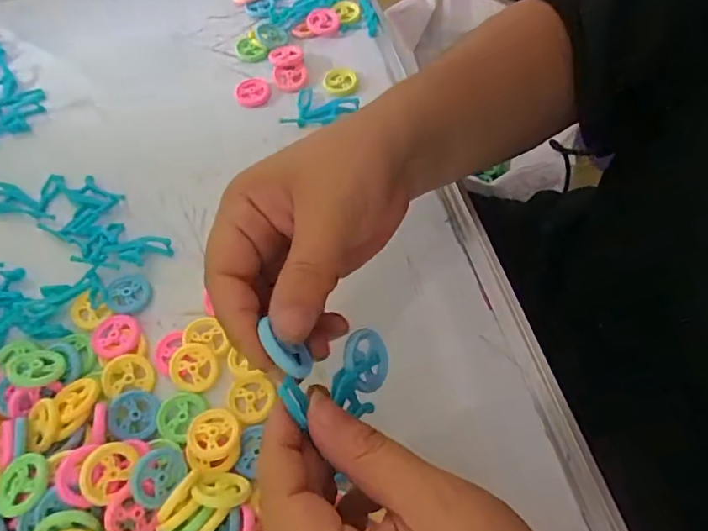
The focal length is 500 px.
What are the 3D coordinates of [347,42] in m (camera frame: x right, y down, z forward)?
(-0.006, -0.204, 0.457)

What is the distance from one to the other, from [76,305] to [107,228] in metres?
0.062

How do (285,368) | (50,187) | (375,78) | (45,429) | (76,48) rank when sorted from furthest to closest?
(76,48) → (375,78) → (50,187) → (45,429) → (285,368)

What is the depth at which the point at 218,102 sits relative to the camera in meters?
0.429

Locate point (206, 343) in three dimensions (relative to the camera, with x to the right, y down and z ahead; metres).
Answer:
(-0.093, 0.049, 0.312)

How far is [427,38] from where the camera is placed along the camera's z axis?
0.722 m

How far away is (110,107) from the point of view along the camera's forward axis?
1.444 ft

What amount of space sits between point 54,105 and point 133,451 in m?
0.326

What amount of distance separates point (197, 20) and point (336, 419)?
1.429 ft

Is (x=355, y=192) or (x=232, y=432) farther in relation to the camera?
(x=232, y=432)

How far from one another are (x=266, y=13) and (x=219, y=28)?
0.155ft

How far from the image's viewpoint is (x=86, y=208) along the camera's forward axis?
366 millimetres

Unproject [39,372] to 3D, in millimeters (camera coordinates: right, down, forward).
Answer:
(-186, 63, 290)

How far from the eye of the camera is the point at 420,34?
715mm

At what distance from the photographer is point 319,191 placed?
0.721 feet

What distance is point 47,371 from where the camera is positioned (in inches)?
11.48

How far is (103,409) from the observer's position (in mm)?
281

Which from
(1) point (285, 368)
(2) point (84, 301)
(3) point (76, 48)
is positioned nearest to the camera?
(1) point (285, 368)

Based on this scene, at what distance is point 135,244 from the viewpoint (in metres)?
0.347

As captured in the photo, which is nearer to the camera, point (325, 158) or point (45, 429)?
point (325, 158)

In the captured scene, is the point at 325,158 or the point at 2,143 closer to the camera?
the point at 325,158

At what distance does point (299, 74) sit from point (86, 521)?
35.9 cm

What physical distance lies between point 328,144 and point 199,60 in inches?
11.24
